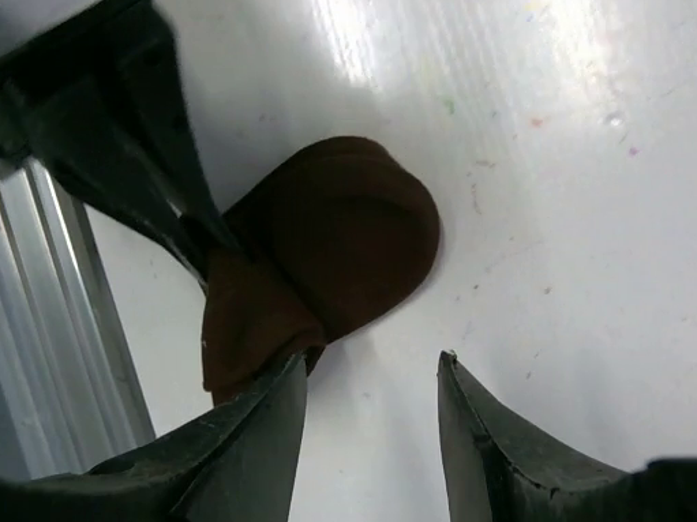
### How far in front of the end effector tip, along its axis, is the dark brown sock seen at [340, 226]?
105 mm

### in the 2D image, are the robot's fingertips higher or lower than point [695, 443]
higher

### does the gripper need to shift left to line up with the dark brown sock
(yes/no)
yes

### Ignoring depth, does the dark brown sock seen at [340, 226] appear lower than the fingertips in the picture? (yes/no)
no

